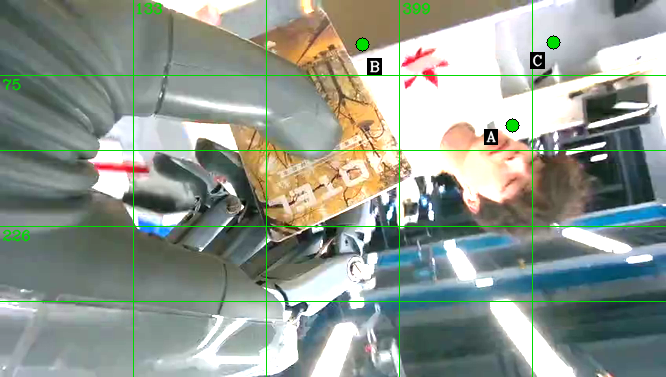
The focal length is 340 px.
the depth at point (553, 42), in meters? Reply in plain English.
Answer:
Point (553, 42) sits about 2.51 metres away.
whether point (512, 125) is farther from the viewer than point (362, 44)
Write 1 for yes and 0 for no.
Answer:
1
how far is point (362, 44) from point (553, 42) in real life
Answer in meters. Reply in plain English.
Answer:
I get 2.98 metres.
